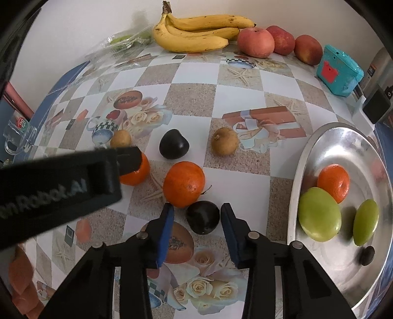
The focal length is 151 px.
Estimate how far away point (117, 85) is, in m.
0.216
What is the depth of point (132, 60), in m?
0.255
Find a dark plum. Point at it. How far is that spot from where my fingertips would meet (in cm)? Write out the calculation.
Where the fingertips would meet: pixel (196, 210), depth ≈ 12.9 cm
Dark plum: pixel (203, 217), depth ≈ 10.7 cm
Ahead = object depth − fingertip depth = 10.7 − 12.9 = -2.2 cm
Right of the fingertips ≈ 0.4 cm
Down from the fingertips ≈ -0.1 cm
Total distance = √(ahead² + right² + down²) = √((-2.2)² + 0.4² + (-0.1)²) = 2.2 cm
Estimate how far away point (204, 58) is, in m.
0.213
